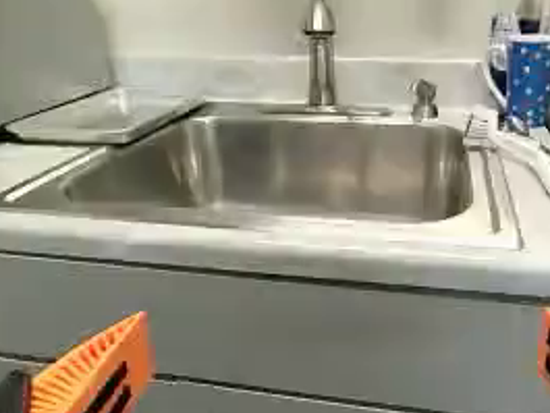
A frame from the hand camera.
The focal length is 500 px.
The surface at 119,399 lies at a distance from the surface at 337,337 of about 378mm.
In this image, the depth of the surface at 335,30 is roughly 976mm.
Relative to the camera, the surface at 119,399 sits at a depth of 167mm.
Checking the surface at 108,318 against the surface at 308,320, the farther from the camera turns out to be the surface at 108,318.
From the lens, the surface at 337,337 is about 518mm away.
